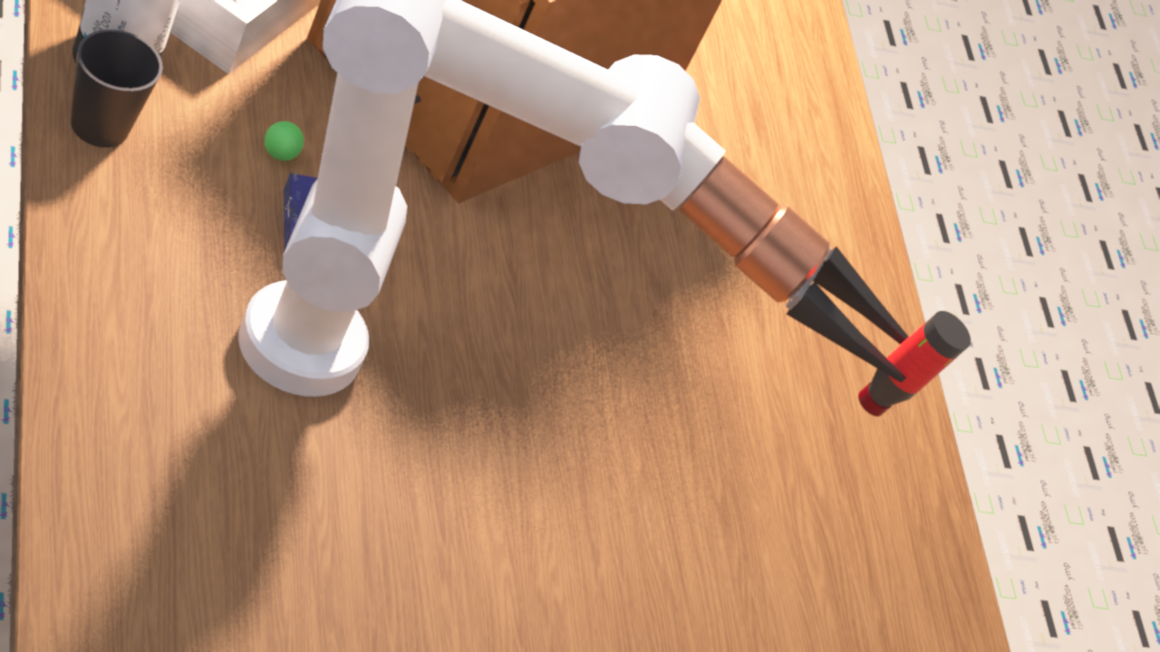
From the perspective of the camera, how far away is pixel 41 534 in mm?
2355

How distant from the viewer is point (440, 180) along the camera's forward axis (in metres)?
2.79

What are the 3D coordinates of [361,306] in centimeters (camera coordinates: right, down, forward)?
(-20.0, -1.8, 246.7)

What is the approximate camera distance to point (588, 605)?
251.2 cm

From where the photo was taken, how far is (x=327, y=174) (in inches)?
94.30

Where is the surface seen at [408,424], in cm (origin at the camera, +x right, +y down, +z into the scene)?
(-16.4, 9.4, 258.1)

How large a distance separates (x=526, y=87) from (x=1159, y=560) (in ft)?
7.08

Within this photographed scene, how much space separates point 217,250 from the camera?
8.668 ft

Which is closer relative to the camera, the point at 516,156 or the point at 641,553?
the point at 641,553

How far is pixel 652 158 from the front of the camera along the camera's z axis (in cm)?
238.3

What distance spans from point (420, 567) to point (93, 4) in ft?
2.19

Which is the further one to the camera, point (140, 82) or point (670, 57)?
point (670, 57)

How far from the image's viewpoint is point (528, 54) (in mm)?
2326

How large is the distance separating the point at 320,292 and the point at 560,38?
0.39 m

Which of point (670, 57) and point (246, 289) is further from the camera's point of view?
point (670, 57)

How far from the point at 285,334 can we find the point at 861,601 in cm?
61.5

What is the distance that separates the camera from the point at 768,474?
269.9 cm
